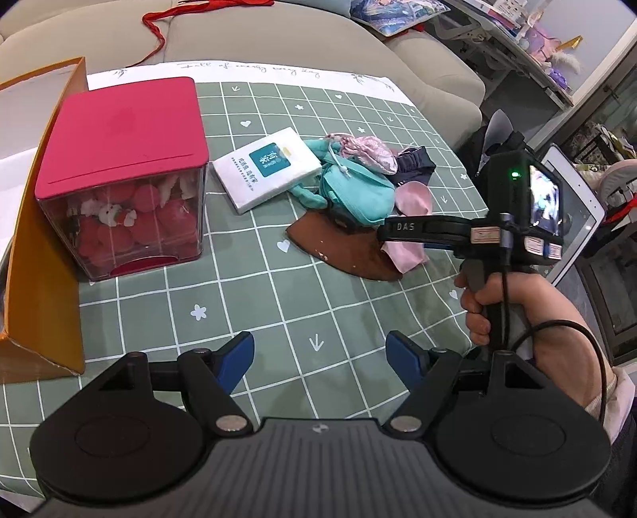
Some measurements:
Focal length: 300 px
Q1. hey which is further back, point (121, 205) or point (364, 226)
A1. point (364, 226)

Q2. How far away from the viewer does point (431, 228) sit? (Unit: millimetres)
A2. around 219 mm

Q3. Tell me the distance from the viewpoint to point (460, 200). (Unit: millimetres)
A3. around 448 mm

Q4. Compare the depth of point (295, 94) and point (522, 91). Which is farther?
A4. point (522, 91)

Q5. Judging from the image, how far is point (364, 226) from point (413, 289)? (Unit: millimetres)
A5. around 89 mm

